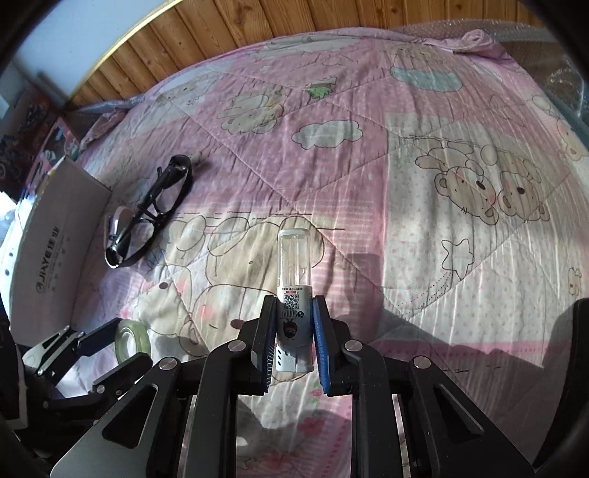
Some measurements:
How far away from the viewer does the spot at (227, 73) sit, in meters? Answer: 0.346 metres
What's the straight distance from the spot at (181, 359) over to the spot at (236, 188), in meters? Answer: 0.162 metres
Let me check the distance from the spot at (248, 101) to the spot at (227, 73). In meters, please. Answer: 0.174 metres
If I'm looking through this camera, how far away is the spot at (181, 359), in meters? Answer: 0.154 metres
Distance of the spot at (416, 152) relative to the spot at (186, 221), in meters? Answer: 0.228 metres
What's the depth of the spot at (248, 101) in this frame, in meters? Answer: 0.269 metres
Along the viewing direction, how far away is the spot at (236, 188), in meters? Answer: 0.205 metres
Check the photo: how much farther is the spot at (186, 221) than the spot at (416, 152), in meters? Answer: 0.040 metres
